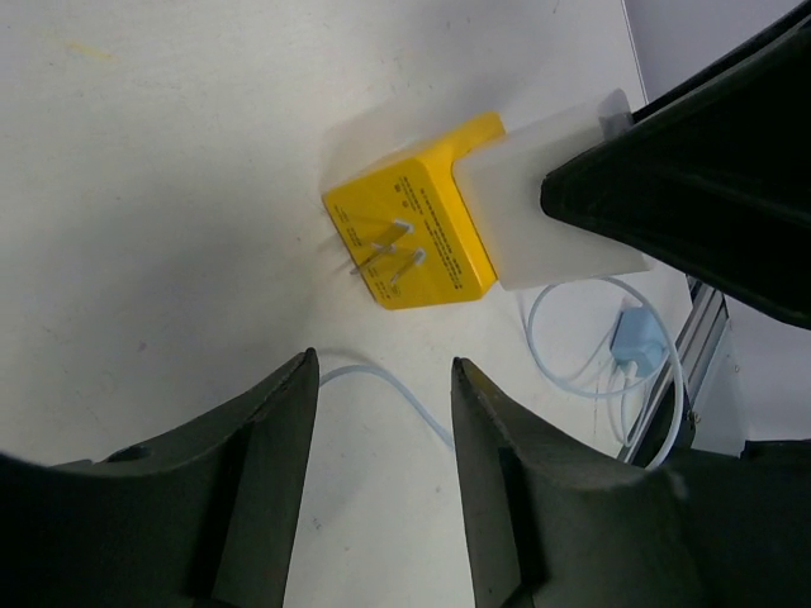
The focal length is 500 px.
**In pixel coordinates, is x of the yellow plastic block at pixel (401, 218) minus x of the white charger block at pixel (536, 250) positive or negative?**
negative

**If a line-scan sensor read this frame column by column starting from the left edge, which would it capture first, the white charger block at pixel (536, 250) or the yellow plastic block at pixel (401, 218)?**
the yellow plastic block

